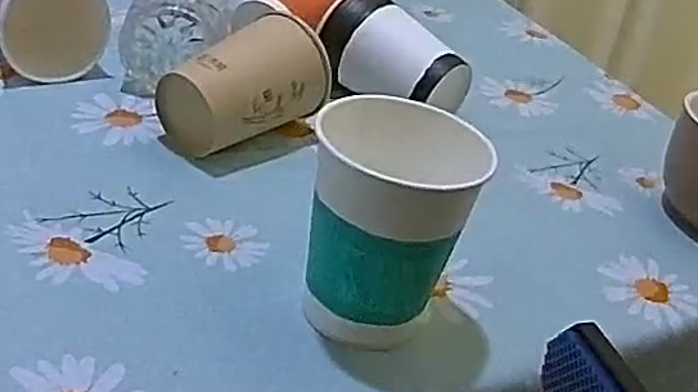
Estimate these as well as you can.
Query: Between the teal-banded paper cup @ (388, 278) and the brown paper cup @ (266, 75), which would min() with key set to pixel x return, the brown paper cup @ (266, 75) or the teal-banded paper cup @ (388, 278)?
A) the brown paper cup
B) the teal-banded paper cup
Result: A
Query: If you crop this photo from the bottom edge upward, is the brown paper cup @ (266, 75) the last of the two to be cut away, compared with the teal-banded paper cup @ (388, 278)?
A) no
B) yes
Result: B
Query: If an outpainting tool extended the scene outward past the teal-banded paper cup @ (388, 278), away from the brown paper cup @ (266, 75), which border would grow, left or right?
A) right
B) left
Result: A
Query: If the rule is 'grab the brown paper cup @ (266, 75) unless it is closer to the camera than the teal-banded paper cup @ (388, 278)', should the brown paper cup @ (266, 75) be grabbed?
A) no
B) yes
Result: B
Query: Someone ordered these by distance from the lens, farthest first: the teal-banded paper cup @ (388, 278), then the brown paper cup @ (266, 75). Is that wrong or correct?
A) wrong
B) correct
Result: A
